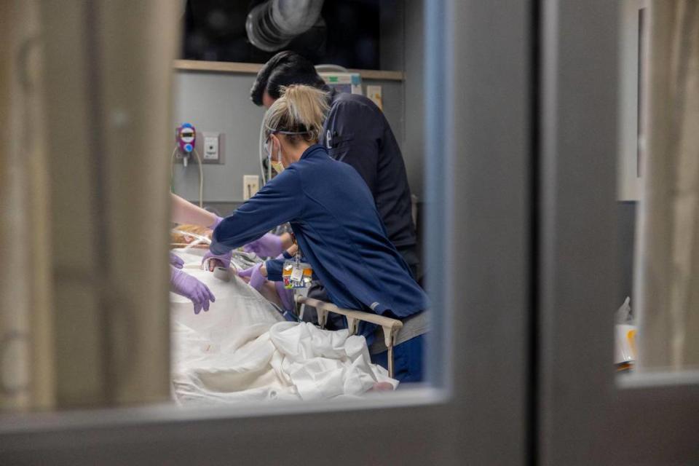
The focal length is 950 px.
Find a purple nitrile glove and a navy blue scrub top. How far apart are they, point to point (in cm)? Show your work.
Purple nitrile glove: pixel (191, 290), depth ≈ 355.8 cm
Navy blue scrub top: pixel (328, 234), depth ≈ 341.6 cm
Offset in the image plane ≈ 55.6 cm
Depth offset = 355.8 - 341.6 = 14.2 cm
Straight-line distance = √(offset in the image plane² + depth offset²) = √(55.6² + 14.2²) = 57.4 cm
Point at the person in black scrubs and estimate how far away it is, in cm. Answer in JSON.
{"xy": [353, 145], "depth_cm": 409.8}
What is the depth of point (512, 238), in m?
2.162
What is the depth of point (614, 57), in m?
2.188
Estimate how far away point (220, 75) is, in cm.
522.0
